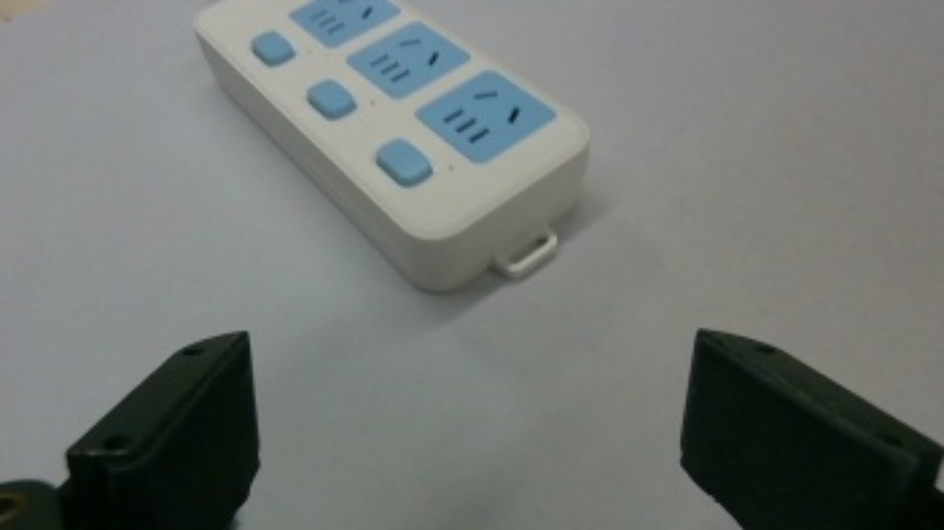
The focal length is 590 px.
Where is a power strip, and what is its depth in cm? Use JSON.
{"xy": [442, 152], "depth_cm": 18.2}
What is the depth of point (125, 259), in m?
0.212
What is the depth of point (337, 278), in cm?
19.9
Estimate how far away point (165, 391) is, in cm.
7.6
